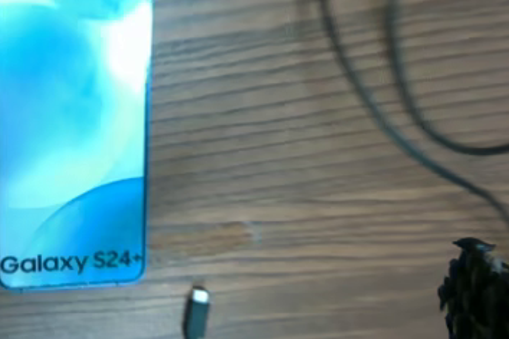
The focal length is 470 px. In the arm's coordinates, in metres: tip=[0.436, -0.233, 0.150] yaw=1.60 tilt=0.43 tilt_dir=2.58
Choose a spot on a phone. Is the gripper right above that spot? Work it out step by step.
Phone: pixel (74, 127)
Spot straight below the gripper: (119, 151)
Gap right in the picture ≈ -0.023 m
Gap up in the picture ≈ 0.013 m
Picture right, in the arm's axes = (cos(yaw), sin(yaw)) = (cos(1.60), sin(1.60)) = (-0.029, 1.000)
Picture up, in the arm's axes = (-sin(yaw), cos(yaw)) = (-1.000, -0.029)
Move = gap right × picture right + gap up × picture up = -0.023 × (-0.029, 1.000) + 0.013 × (-1.000, -0.029) = (-0.012, -0.023) m
New position = tip + move = (0.436, -0.233) + (-0.012, -0.023) = (0.424, -0.256) m
Length of the move = √((-0.012)² + (-0.023)²) = 0.026 m
Lined up (within 0.02 m)? 0.026 ≥ 0.02, so no
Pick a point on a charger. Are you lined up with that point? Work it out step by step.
Charger: pixel (399, 68)
Spot straight below the gripper: (119, 151)
Gap right in the picture ≈ 0.164 m
Gap up in the picture ≈ 0.044 m
Picture right, in the arm's axes = (cos(yaw), sin(yaw)) = (cos(1.60), sin(1.60)) = (-0.029, 1.000)
Picture up, in the arm's axes = (-sin(yaw), cos(yaw)) = (-1.000, -0.029)
Move = gap right × picture right + gap up × picture up = 0.164 × (-0.029, 1.000) + 0.044 × (-1.000, -0.029) = (-0.049, 0.163) m
New position = tip + move = (0.436, -0.233) + (-0.049, 0.163) = (0.387, -0.070) m
Length of the move = √((-0.049)² + 0.163²) = 0.170 m
Lined up (within 0.02 m)? 0.170 ≥ 0.02, so no
